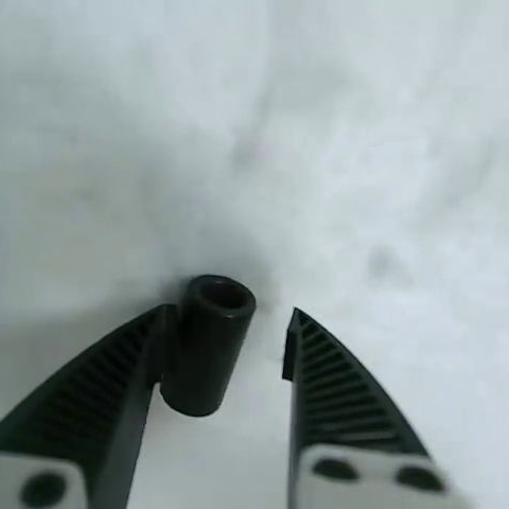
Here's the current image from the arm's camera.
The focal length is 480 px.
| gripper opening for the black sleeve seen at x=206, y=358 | 1.6cm |
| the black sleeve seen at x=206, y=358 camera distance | 12.1cm |
